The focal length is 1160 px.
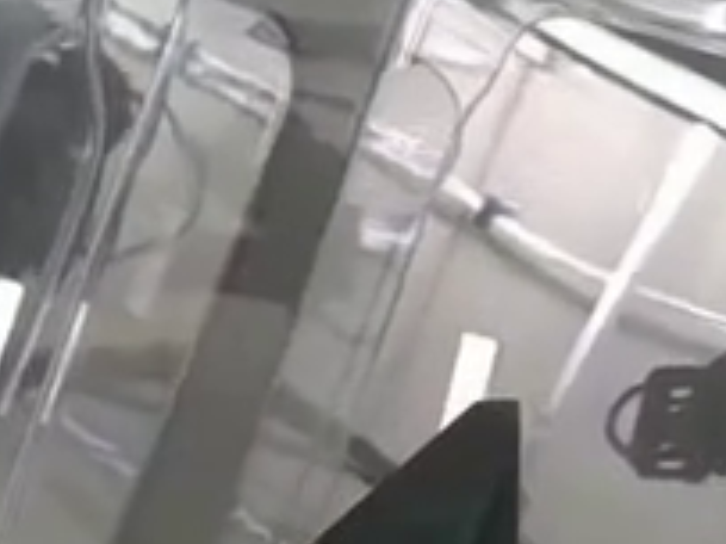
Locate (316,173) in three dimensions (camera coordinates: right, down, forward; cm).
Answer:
(-1.2, -2.8, 32.9)

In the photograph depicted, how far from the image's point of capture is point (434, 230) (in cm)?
31.4

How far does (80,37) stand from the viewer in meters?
0.362

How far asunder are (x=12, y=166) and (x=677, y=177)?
0.201m

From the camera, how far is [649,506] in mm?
287

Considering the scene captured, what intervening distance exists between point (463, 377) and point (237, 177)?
8.8 cm

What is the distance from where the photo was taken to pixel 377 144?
32.2cm

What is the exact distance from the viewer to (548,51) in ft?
0.999

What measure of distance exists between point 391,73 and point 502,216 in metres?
0.052

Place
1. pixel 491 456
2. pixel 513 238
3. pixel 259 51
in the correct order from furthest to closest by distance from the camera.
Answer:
pixel 259 51 → pixel 513 238 → pixel 491 456

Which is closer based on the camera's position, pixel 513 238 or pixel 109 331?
pixel 513 238

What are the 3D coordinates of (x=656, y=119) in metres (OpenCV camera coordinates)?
(0.076, -0.039, 0.293)

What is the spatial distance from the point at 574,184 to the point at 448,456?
217 mm

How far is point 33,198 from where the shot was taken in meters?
0.364

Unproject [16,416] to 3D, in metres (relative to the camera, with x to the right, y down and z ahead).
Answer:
(-0.100, 0.042, 0.361)

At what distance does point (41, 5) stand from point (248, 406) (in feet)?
0.459

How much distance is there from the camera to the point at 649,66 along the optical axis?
294 millimetres

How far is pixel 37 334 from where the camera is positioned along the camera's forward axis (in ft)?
1.181

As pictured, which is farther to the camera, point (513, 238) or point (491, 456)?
point (513, 238)

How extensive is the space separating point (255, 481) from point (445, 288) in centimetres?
7.6

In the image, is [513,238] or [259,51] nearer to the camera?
[513,238]

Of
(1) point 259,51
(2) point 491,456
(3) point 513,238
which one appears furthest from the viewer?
(1) point 259,51

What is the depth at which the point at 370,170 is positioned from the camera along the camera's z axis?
322 mm
